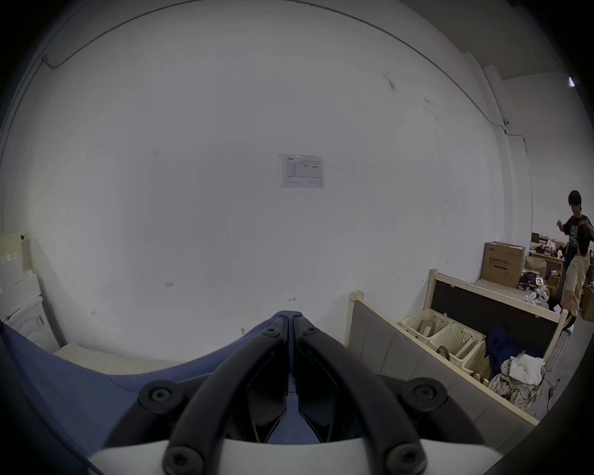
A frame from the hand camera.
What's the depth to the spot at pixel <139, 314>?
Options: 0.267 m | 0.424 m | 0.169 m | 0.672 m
0.672 m

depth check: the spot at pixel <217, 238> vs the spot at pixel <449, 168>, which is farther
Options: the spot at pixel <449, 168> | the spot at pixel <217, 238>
the spot at pixel <449, 168>

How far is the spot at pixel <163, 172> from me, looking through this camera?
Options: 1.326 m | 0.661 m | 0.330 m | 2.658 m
0.661 m

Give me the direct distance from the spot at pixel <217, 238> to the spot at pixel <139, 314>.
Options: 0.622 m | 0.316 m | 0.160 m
0.622 m

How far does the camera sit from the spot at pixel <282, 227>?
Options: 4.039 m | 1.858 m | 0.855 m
0.855 m

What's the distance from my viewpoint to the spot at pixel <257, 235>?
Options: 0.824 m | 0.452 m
0.824 m

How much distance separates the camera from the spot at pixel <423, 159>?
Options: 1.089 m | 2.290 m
1.089 m

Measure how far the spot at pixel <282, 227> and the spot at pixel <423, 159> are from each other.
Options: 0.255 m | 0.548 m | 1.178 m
1.178 m

